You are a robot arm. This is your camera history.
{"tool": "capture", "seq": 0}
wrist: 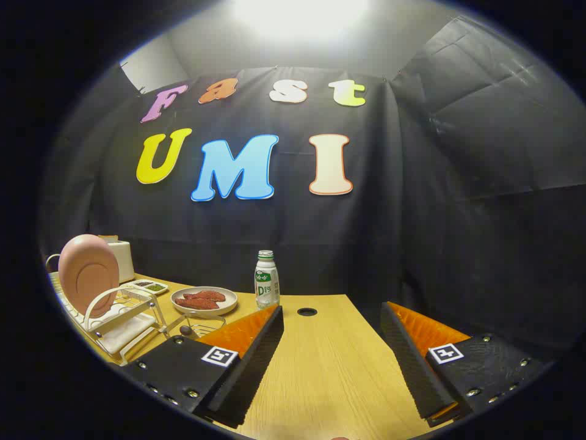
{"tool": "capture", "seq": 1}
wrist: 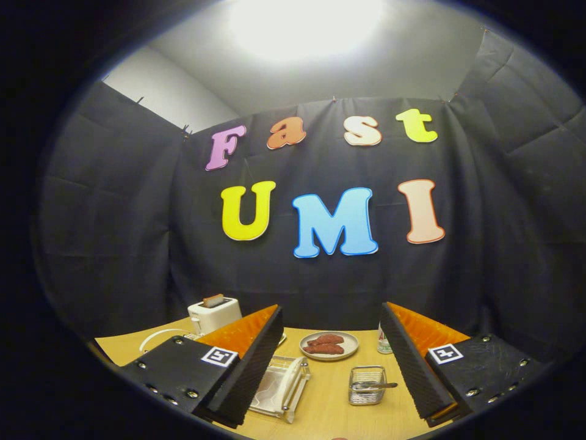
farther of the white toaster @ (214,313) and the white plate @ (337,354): The white toaster.
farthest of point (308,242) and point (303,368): Point (308,242).
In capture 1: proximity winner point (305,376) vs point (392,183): Point (305,376).
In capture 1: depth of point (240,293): 0.865 metres.
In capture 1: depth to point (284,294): 0.796 metres.
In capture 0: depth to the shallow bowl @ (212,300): 0.497 metres.
